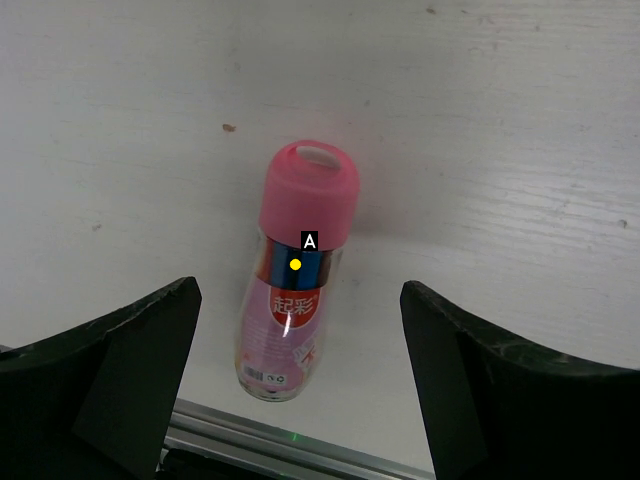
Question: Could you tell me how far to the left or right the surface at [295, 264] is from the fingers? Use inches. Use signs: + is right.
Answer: -0.1

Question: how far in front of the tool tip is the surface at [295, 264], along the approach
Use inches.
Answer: 0.9

